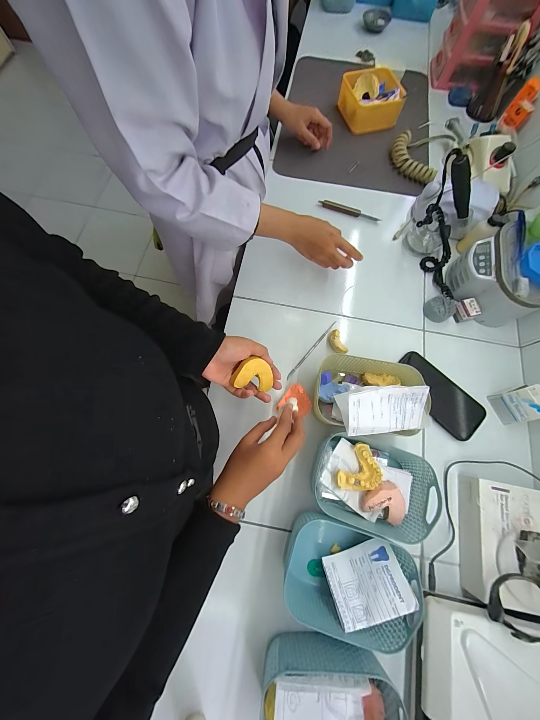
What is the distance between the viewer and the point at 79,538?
0.470 feet

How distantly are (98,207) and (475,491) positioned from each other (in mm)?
2027

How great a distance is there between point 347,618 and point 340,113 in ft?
3.41

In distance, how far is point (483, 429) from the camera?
458 millimetres

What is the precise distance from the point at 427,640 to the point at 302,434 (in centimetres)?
32.2

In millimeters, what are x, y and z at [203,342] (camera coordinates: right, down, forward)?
(-86, -23, 338)

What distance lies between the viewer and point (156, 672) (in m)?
0.24

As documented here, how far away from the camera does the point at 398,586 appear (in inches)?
13.38

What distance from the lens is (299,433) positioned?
33.7 cm

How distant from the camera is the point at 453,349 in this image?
524 mm

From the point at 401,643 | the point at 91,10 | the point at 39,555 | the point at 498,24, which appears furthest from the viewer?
the point at 498,24

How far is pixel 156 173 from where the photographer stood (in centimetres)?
31.9

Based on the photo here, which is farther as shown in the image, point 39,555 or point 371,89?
point 371,89

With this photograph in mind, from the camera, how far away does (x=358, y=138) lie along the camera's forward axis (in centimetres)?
66.4

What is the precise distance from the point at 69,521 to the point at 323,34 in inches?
52.68

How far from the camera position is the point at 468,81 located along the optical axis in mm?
717

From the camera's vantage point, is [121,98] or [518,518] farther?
[518,518]

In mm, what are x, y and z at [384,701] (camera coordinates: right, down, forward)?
(146, 437, 329)

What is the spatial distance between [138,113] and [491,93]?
90.3 centimetres

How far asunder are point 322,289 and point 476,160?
0.48m

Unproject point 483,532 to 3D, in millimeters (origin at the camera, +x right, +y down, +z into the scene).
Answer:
(315, 254, 381)

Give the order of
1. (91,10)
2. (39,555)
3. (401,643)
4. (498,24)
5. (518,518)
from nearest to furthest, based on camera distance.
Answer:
(39,555), (91,10), (401,643), (518,518), (498,24)

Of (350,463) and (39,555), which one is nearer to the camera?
(39,555)
